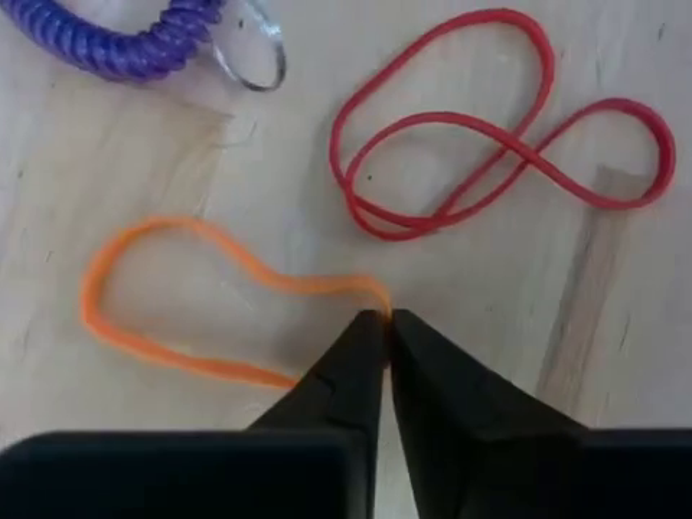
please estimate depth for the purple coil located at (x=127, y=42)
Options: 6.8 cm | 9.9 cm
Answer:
9.9 cm
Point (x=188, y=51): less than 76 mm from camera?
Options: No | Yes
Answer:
No
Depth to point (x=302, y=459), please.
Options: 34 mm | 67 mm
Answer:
34 mm
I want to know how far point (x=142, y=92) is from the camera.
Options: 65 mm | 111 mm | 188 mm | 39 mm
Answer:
111 mm
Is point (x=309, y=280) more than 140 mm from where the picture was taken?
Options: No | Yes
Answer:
No
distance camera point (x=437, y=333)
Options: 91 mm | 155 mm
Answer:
91 mm
